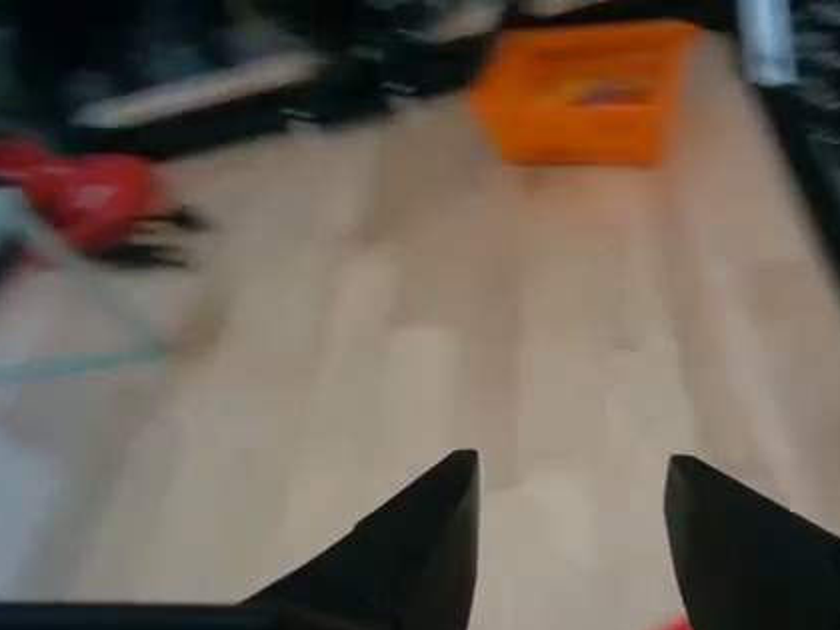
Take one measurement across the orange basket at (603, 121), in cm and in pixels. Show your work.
Real size ≈ 15.5 cm
Edge pixels: (473, 92), (679, 92)
Size in the image = 679 - 473 = 206 px
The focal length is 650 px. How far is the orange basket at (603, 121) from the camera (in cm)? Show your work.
Depth = focal length × real size / size in the image = 650 × 15.5 / 206 = 48.9 cm
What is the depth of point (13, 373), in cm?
52.7
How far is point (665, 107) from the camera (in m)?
0.461
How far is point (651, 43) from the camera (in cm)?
52.5
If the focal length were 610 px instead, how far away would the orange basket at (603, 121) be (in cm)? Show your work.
Depth = focal length × real size / size in the image = 610 × 15.5 / 206 = 45.9 cm
